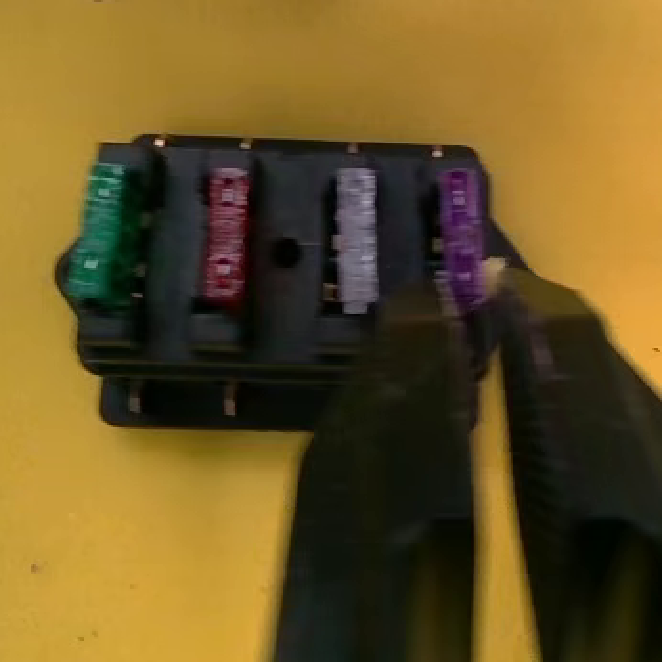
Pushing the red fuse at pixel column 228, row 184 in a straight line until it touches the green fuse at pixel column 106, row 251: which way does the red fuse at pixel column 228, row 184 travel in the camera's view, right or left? left
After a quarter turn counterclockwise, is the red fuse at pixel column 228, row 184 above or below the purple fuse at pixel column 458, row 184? below
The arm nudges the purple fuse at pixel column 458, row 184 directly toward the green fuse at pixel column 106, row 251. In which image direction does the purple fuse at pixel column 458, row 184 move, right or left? left
